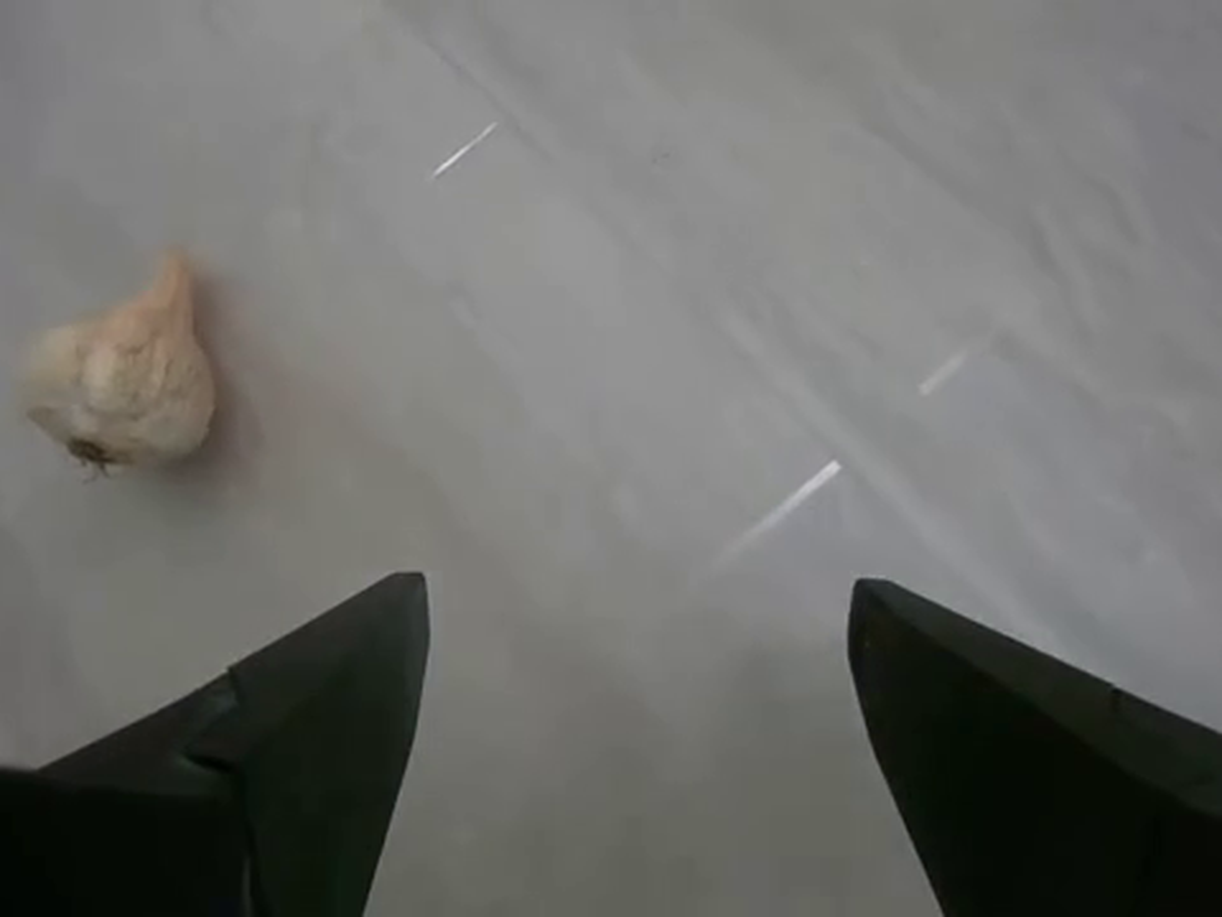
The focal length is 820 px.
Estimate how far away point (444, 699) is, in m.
0.183
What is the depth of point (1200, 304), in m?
0.167
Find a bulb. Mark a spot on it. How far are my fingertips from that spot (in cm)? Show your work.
Where the fingertips would meet: at (650, 600), depth ≈ 10.9 cm
Bulb: at (126, 383), depth ≈ 18.4 cm
Forward = object depth − fingertip depth = 18.4 − 10.9 = 7.5 cm
Right of the fingertips ≈ -11.1 cm
Down from the fingertips ≈ -3.6 cm
Straight-line distance = √(forward² + right² + down²) = √(7.5² + (-11.1)² + (-3.6)²) = 13.9 cm
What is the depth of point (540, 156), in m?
0.218
